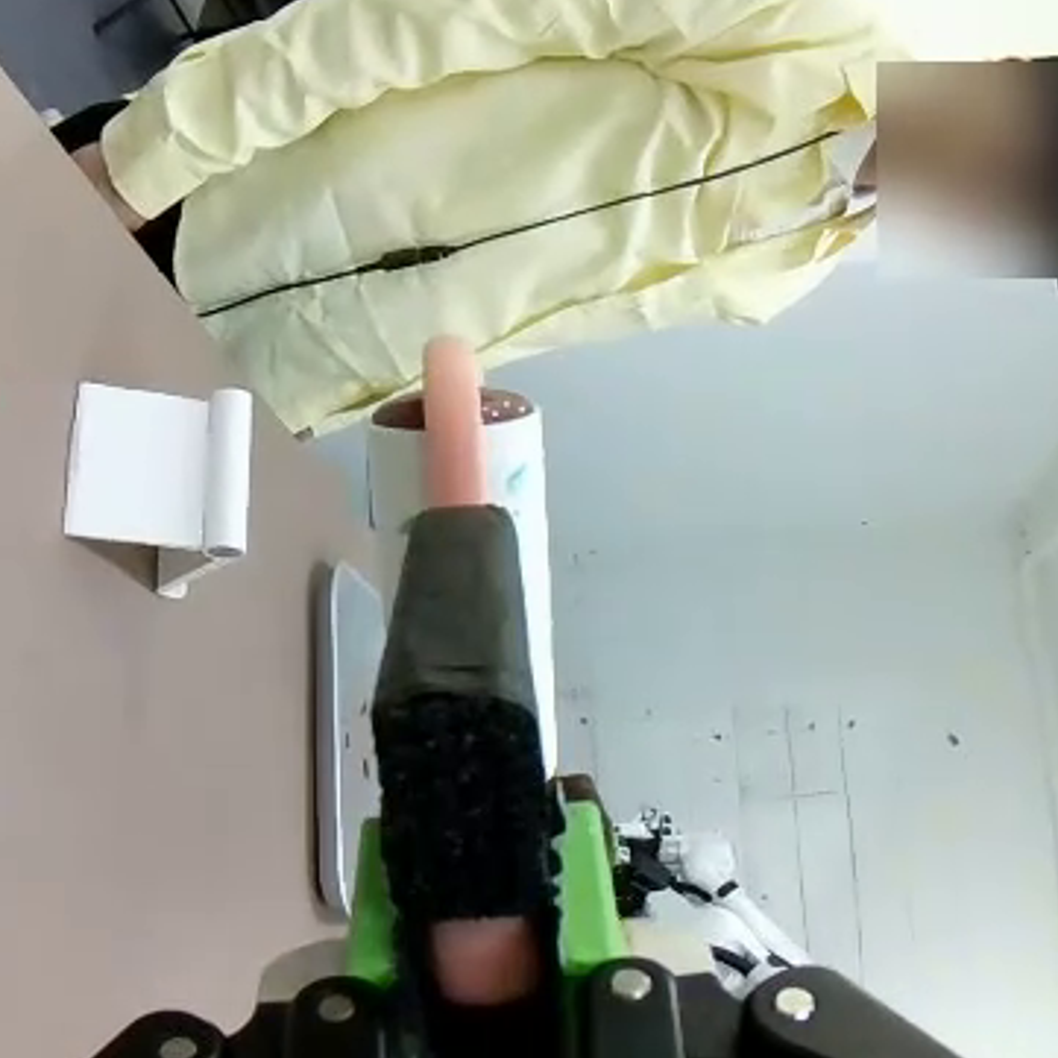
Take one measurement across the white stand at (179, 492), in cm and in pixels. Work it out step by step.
Real size ≈ 11.1 cm
Opposite edges: (69, 488), (247, 495)
Apparent size = √((247 − 69)² + (495 − 488)²) = 178 px
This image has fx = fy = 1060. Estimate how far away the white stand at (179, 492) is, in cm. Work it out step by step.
Distance from the camera = focal length × real size / apparent size = 1060 × 11.1 / 178 = 66.1 cm
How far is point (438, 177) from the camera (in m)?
0.87
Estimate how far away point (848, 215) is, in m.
0.90
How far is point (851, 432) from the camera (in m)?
3.47
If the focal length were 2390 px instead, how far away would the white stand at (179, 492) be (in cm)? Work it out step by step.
Distance from the camera = focal length × real size / apparent size = 2390 × 11.1 / 178 = 149.0 cm
